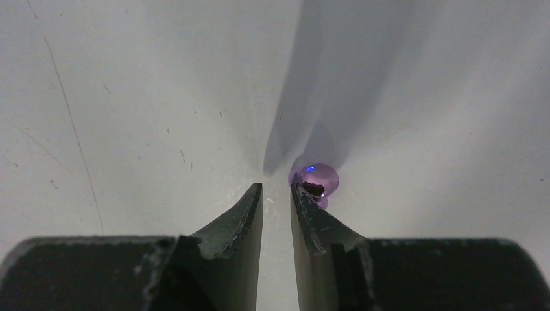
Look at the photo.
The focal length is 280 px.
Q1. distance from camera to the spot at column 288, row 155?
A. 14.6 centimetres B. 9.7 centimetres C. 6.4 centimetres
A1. A. 14.6 centimetres

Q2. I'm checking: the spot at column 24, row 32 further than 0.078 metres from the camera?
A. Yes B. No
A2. A. Yes

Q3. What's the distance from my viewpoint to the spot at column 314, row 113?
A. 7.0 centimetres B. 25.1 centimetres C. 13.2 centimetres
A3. C. 13.2 centimetres

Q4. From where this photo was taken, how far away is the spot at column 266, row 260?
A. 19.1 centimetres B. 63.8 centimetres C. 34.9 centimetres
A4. A. 19.1 centimetres

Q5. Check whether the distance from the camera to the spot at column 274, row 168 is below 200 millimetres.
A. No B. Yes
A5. B. Yes

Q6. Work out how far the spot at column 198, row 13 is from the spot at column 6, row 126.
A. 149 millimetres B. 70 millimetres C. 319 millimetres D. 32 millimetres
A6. A. 149 millimetres

